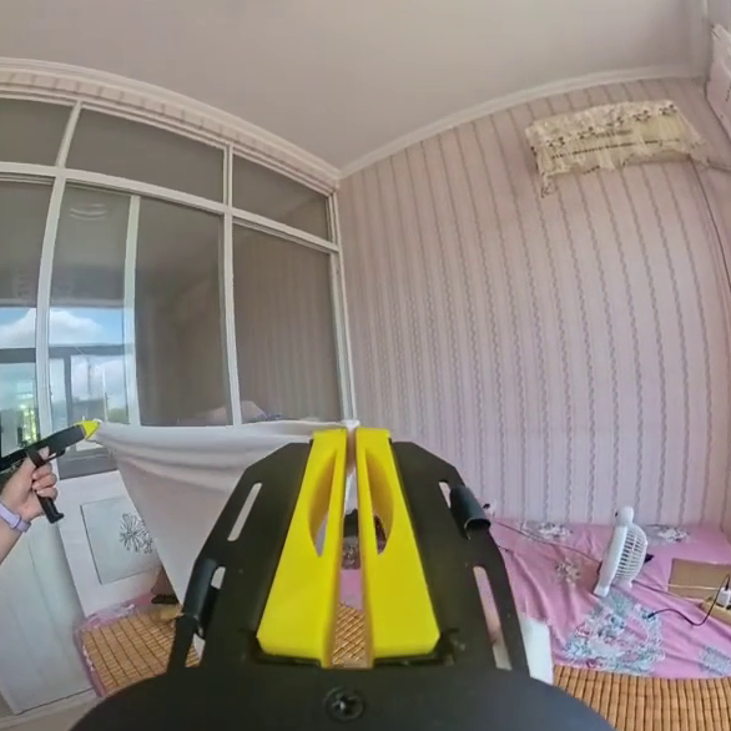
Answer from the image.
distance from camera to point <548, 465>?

~183 centimeters

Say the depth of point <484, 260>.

~215 centimeters

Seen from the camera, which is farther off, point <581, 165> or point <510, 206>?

point <510, 206>

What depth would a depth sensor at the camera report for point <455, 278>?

~228 centimeters

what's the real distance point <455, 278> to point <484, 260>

~23 centimeters

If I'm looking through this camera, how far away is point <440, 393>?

~231 centimeters

